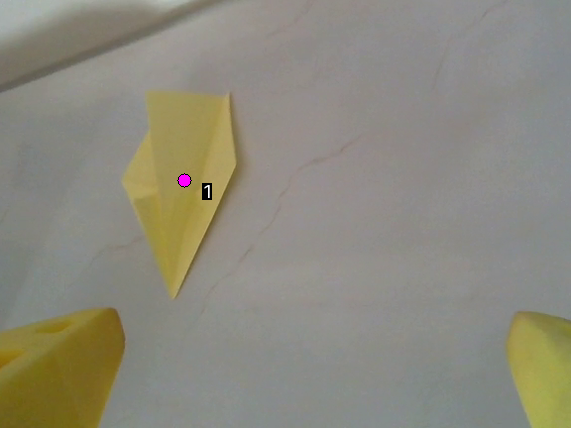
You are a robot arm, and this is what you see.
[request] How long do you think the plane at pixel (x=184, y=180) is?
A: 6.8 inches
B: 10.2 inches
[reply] A
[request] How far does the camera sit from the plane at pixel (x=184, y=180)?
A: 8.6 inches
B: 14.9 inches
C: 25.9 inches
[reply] B
